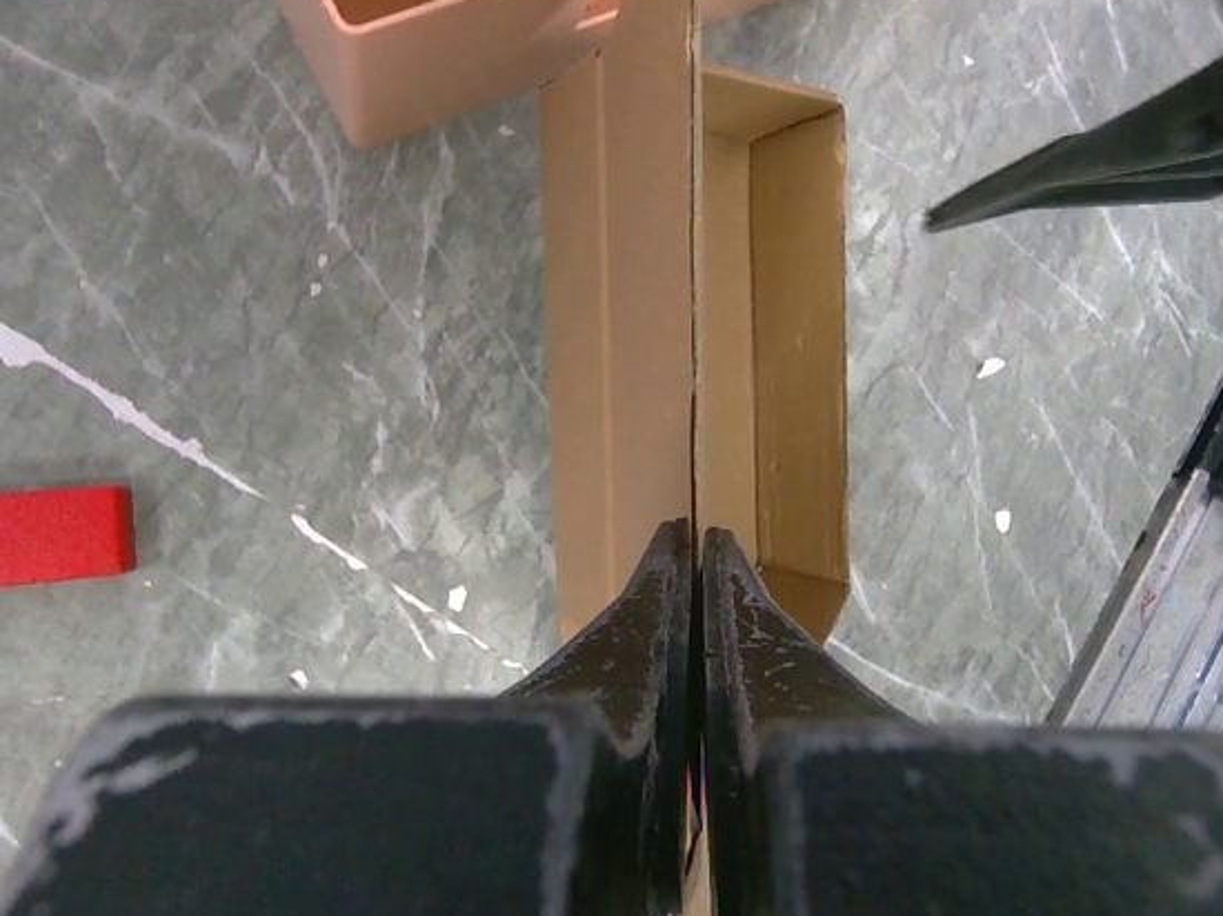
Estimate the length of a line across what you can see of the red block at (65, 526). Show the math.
Actual size ~ 2.8 cm
Edges: (63, 491), (68, 580)
Size in pixels = sqrt((68 - 63)**2 + (580 - 491)**2) = 89 px
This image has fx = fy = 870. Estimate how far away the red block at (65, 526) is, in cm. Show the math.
Depth = focal length * actual size / size in pixels = 870 * 2.8 / 89 = 27.4 cm
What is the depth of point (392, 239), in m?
0.317
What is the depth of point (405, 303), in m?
0.318
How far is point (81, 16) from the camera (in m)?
0.287
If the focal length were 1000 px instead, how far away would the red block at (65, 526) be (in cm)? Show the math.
Depth = focal length * actual size / size in pixels = 1000 * 2.8 / 89 = 31.5 cm
